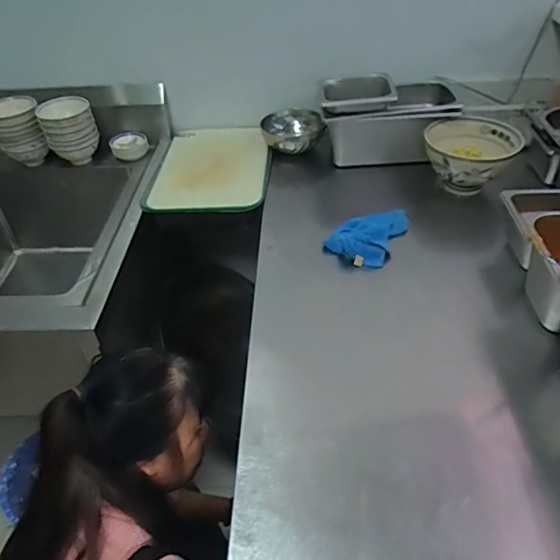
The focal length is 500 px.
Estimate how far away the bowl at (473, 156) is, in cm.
109.0
